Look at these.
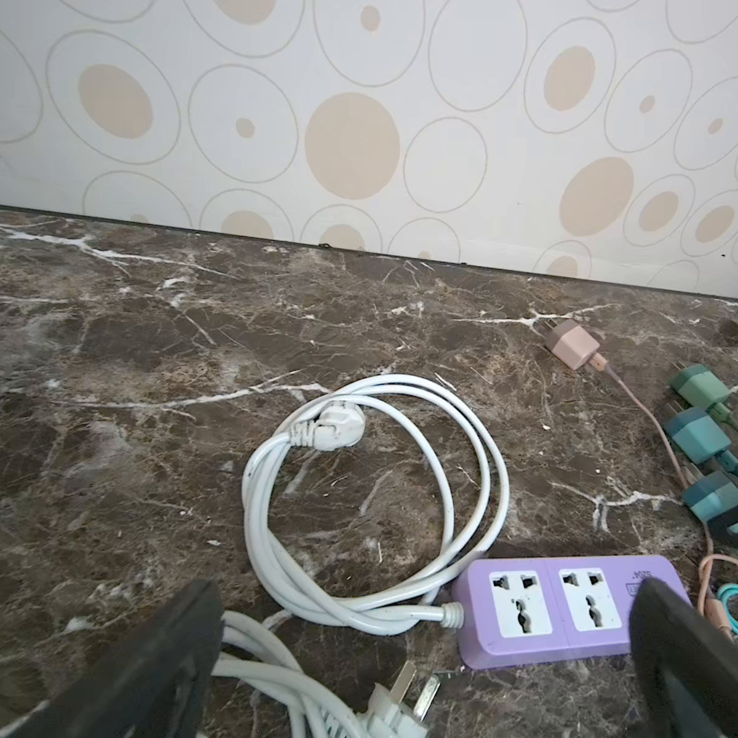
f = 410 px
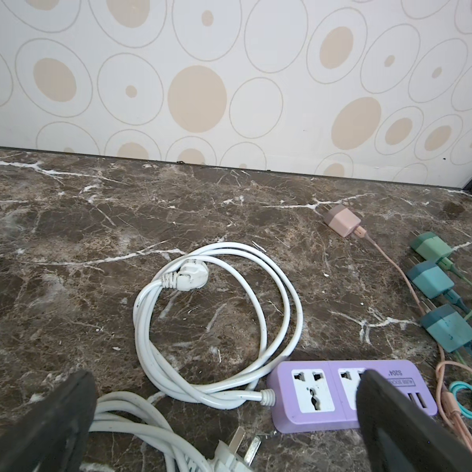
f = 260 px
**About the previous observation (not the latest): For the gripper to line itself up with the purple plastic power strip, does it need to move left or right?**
right

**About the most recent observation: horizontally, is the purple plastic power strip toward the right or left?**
right

